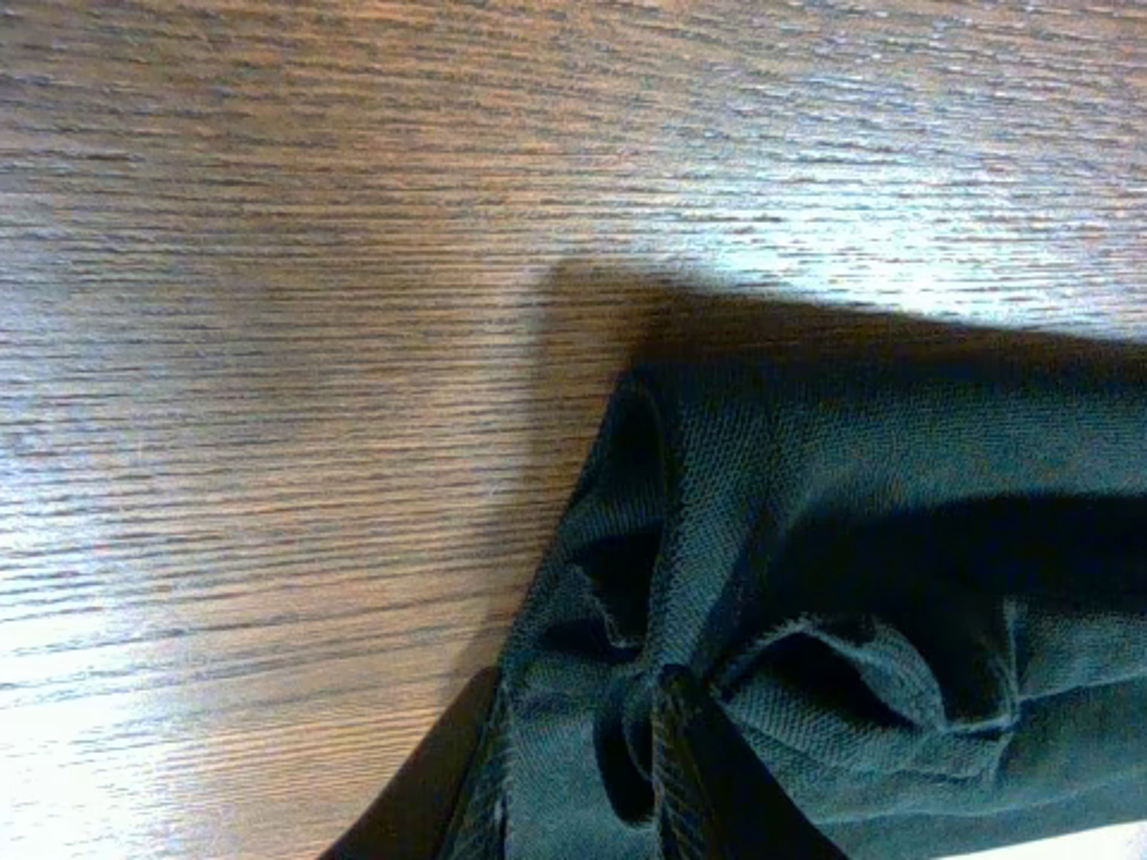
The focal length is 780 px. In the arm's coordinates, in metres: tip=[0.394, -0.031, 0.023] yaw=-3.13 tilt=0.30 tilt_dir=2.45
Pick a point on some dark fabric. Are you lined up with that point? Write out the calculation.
Dark fabric: pixel (983, 572)
Spot straight below the gripper: (543, 547)
Error right in the picture ≈ 0.073 m
Error up in the picture ≈ -0.012 m
Picture right, in the arm's axes = (cos(yaw), sin(yaw)) = (cos(-3.13), sin(-3.13)) = (-1.000, -0.012)
Picture up, in the arm's axes = (-sin(yaw), cos(yaw)) = (0.012, -1.000)
Move = error right × picture right + error up × picture up = 0.073 × (-1.000, -0.012) + (-0.012) × (0.012, -1.000) = (-0.073, 0.011) m
New position = tip + move = (0.394, -0.031) + (-0.073, 0.011) = (0.321, -0.020) m
Distance to move = √((-0.073)² + 0.011²) = 0.074 m
Lined up (within 0.02 m)? 0.074 ≥ 0.02, so no
